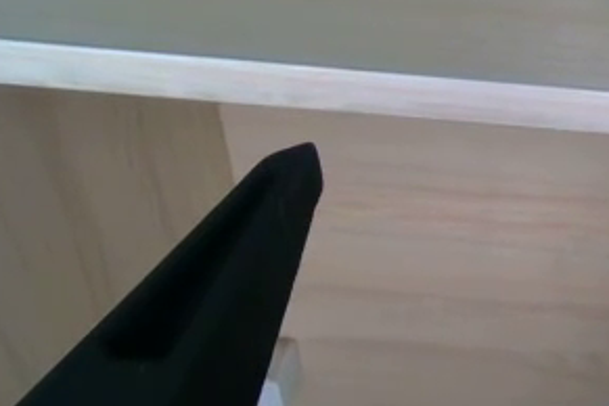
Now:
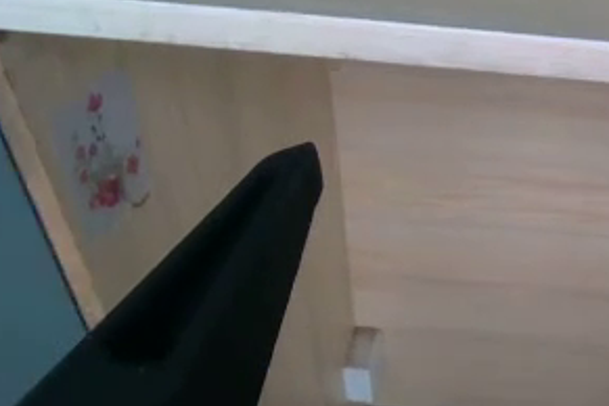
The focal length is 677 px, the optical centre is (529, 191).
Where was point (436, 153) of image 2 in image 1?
[326, 159]
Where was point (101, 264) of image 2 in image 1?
out of view
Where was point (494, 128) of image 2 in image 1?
[383, 134]
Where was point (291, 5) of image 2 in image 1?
out of view
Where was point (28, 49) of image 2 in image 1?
out of view
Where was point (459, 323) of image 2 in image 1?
[372, 331]
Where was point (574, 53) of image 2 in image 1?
[223, 70]
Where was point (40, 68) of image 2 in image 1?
out of view
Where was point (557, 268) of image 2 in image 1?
[465, 276]
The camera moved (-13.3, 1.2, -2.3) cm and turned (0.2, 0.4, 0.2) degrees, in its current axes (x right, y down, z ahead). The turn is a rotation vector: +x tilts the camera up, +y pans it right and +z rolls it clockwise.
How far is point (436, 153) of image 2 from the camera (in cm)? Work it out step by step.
In image 1: (326, 159)
Lens distortion: small
Corrected for the turn = (326, 159) rotated by (-0.2, -0.4, -0.2) degrees = (321, 162)
Shift in x = 321 - 436 = -115 px
Pixels from centre = 321 - 529 = -208 px
Depth = (focal length × move right - pixels from centre × move ahead) / shift = (677 × (-13.3) - (-208) × (-2.3)) / (-115) = (-9004.1 - 478.4) / (-115) = -9482.5 / (-115) = 82.5 cm
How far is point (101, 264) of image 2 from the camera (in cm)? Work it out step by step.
In image 1: out of view, so can't triangulate
Depth ≈ 37.0 cm
